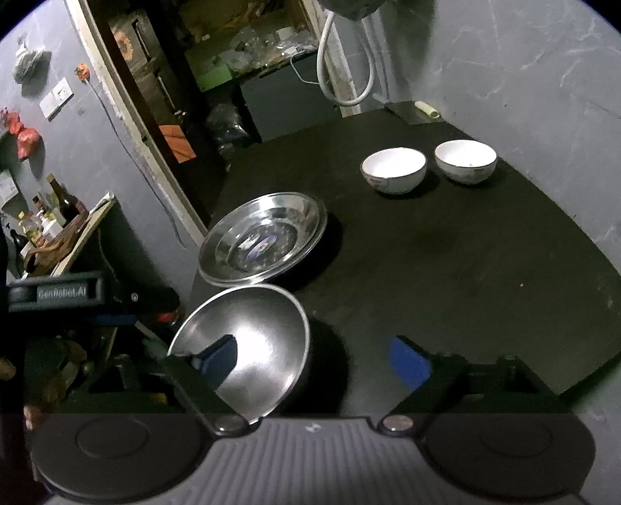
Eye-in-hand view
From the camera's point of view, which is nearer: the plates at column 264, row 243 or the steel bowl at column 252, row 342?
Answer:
steel bowl
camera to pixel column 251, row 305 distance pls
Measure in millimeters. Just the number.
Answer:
249
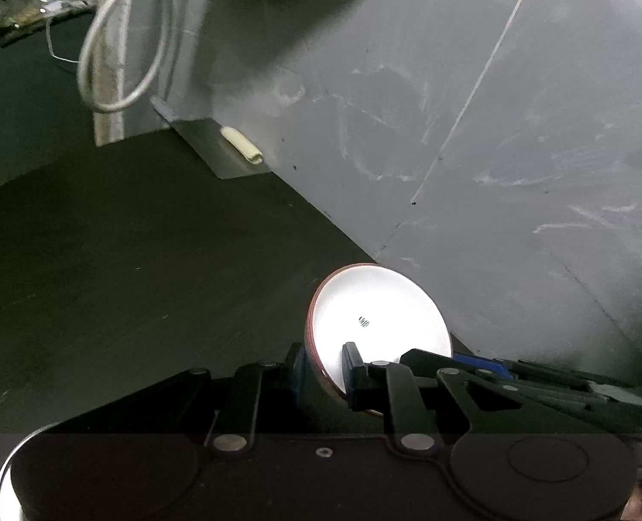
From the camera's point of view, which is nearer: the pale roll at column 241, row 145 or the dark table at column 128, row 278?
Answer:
dark table
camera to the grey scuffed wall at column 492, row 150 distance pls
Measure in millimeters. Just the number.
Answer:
239
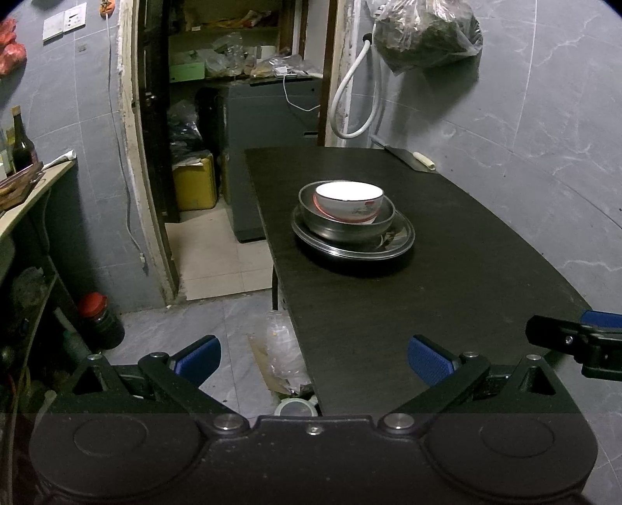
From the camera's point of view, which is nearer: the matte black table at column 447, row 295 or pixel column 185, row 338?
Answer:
matte black table at column 447, row 295
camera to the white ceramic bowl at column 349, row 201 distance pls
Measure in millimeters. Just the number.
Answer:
331
